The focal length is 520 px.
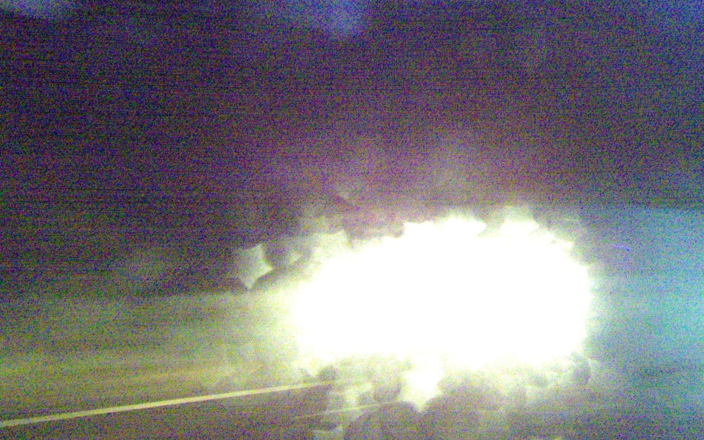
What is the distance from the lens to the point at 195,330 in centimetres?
793

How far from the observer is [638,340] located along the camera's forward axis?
4534 mm

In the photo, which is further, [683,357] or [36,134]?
[36,134]

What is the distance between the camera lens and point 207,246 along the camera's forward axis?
1042 centimetres

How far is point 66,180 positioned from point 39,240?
1.98 meters

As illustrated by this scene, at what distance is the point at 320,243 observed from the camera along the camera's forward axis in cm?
1113

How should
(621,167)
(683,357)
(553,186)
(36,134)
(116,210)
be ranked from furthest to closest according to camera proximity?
(553,186) > (621,167) > (36,134) > (116,210) > (683,357)

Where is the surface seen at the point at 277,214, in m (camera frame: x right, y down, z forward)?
(-1.63, -0.11, 11.79)

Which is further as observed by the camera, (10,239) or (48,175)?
(48,175)

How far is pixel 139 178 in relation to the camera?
1154 cm

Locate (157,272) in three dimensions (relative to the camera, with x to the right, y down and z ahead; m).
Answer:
(-3.34, 0.89, 9.40)

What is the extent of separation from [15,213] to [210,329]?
4.64 m

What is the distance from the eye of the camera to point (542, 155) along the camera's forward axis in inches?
609

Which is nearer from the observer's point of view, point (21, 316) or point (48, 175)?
point (21, 316)

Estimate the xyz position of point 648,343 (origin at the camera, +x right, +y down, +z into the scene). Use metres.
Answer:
(2.79, 1.12, 4.57)

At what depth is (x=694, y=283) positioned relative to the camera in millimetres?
4842

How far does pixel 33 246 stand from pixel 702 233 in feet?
32.3

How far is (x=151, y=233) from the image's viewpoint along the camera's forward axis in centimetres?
1032

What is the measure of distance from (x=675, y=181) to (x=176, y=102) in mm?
16011

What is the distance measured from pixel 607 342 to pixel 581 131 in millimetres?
13858

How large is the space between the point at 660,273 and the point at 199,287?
7.22 meters

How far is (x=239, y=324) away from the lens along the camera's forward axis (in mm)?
8230

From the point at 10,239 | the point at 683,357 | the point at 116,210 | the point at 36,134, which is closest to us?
the point at 683,357
